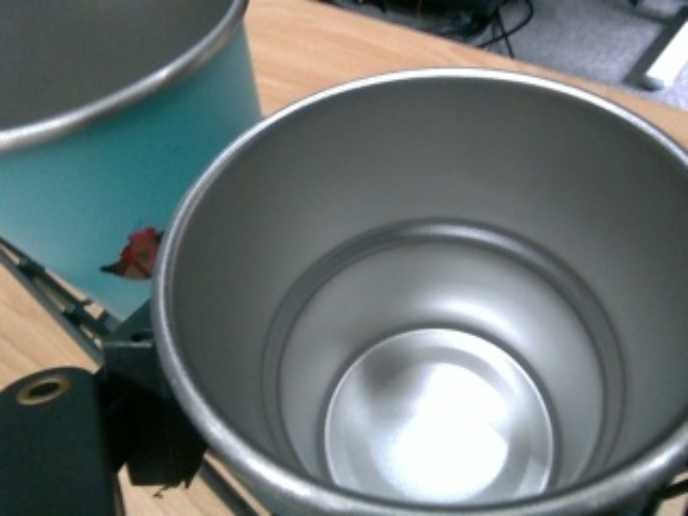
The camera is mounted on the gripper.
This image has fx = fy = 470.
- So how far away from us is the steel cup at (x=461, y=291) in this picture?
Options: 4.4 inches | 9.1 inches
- 4.4 inches
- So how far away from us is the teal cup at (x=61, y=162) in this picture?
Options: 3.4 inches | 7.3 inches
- 3.4 inches
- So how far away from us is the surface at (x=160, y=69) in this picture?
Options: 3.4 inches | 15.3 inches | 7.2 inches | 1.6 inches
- 3.4 inches
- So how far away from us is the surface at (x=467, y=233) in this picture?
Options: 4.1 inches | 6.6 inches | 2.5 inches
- 4.1 inches
